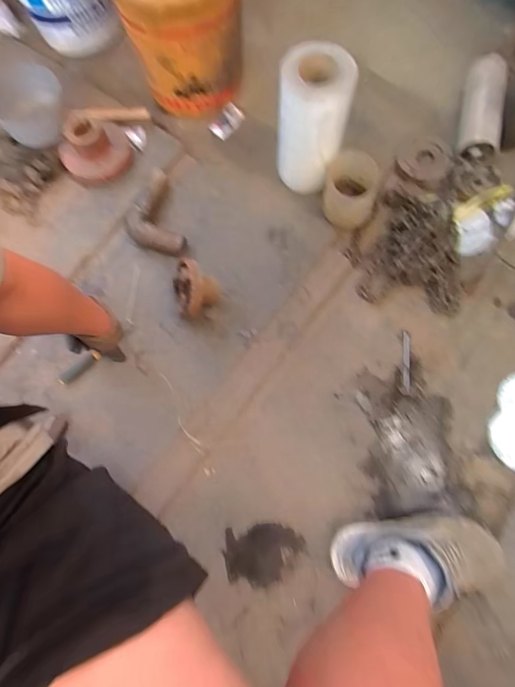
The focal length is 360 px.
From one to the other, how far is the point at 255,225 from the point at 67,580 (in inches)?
30.57

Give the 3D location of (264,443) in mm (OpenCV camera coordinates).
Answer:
(15, 204, 746)

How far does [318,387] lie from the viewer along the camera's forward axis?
2.567ft

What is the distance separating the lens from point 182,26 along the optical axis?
0.733 meters

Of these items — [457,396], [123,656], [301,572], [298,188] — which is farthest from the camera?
[298,188]

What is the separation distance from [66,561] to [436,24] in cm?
152.2

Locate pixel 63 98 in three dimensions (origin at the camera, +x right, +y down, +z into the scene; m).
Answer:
(-0.503, -0.635, 0.944)

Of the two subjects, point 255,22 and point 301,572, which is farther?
point 255,22

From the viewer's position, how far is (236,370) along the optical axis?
791mm

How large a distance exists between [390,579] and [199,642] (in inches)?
13.35

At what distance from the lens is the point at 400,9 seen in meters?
1.114

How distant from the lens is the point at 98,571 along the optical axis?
283 millimetres

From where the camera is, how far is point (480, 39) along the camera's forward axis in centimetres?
102.5

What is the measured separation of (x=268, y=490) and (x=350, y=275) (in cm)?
50.2

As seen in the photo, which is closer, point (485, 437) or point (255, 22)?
point (485, 437)

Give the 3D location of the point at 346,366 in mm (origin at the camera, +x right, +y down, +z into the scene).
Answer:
(194, 50, 794)

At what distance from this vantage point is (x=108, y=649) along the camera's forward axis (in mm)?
246

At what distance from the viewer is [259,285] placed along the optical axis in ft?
2.713

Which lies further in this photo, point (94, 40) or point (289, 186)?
point (94, 40)

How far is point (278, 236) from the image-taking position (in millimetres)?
864

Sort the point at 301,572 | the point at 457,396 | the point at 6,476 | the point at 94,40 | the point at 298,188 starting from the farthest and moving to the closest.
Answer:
the point at 94,40
the point at 298,188
the point at 457,396
the point at 301,572
the point at 6,476

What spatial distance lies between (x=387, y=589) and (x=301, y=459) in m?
0.281

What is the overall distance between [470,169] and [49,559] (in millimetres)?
1054
